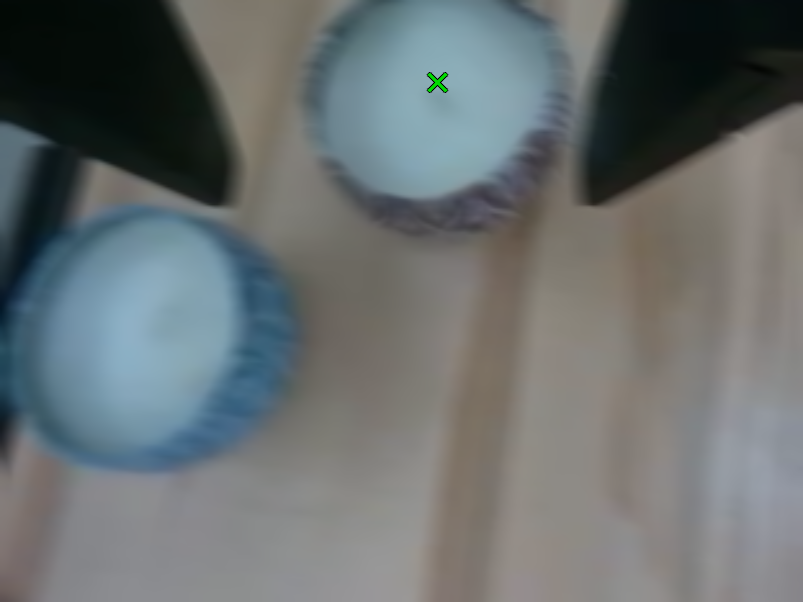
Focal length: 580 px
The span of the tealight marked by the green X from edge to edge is 6.6 cm.
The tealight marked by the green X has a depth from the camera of 14.7 cm.
